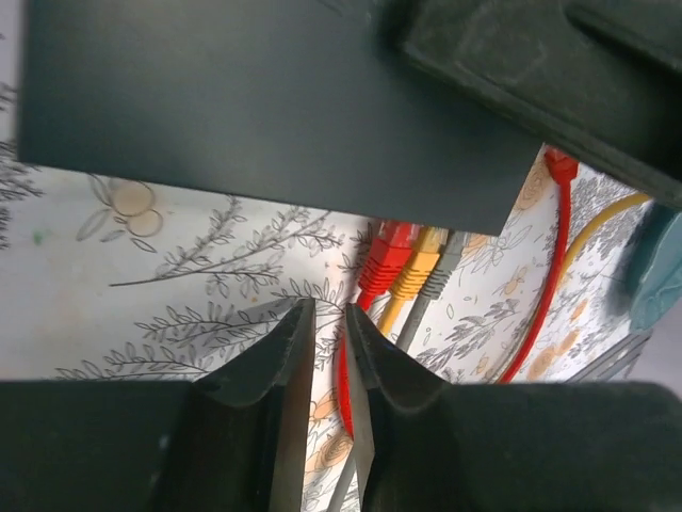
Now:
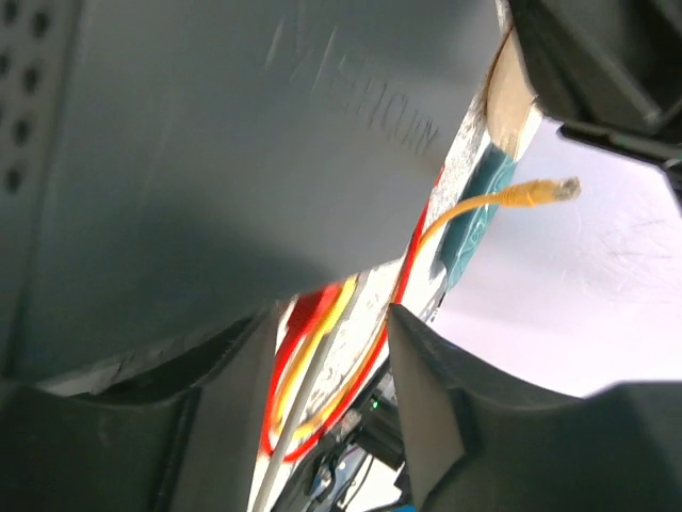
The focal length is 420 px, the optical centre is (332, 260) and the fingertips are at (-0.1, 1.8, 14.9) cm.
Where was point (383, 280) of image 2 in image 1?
[515, 284]
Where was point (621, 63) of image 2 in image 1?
out of view
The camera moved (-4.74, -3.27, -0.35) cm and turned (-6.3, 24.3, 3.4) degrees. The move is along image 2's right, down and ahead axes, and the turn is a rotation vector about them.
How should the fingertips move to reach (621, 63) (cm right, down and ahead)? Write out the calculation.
In image 1: out of view, so can't triangulate
Depth: about 13.0 cm
Right of the camera: about 9.1 cm
Down from the camera: about -6.2 cm
Offset = (right, down, depth) - fingertips = (9.1, -6.2, 13.0) - (-0.1, 1.8, 14.9) = (9.2, -8.0, -1.9) cm
Would the fingertips close on that exact spot? no
